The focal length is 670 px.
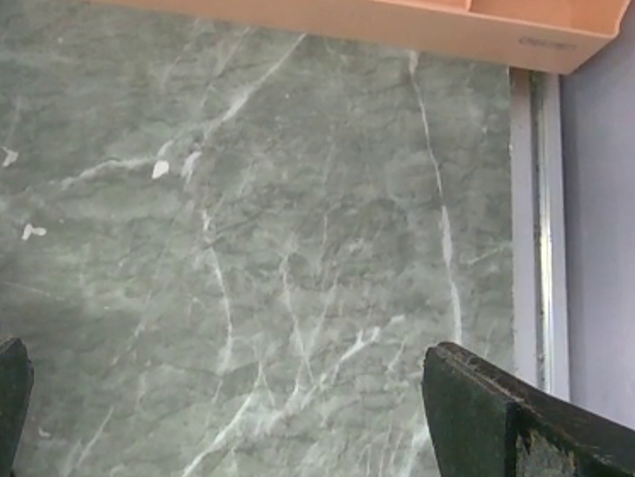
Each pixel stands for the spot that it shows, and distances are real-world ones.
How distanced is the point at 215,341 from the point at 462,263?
139mm

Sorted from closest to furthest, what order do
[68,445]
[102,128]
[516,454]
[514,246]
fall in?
[516,454], [68,445], [102,128], [514,246]

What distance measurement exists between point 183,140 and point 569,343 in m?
0.25

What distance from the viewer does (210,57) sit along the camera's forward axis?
368 mm

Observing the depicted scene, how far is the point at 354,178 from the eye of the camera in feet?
1.21

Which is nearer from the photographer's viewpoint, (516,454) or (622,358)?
(516,454)

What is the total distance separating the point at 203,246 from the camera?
344 millimetres

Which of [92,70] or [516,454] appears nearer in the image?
[516,454]

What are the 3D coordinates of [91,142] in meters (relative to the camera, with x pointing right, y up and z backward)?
(-0.119, 0.050, -0.344)

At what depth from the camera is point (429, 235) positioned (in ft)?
1.22

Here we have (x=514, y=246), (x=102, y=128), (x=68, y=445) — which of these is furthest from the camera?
(x=514, y=246)

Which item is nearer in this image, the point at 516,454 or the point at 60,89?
the point at 516,454

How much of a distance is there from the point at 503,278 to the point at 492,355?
0.138 feet

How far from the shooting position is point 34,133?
13.35 inches

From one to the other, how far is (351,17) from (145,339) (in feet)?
0.66

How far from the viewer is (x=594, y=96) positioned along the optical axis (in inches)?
15.99

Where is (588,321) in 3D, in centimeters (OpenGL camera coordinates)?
(15.3, -4.7, -39.5)

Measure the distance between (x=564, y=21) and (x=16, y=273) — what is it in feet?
1.11

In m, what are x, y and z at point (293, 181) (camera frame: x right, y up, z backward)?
(-0.014, 0.030, -0.362)

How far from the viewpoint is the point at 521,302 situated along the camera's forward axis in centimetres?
38.1

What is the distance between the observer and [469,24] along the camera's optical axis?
14.46 inches

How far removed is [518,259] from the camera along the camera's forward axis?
38.4 cm

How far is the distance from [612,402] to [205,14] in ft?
1.00
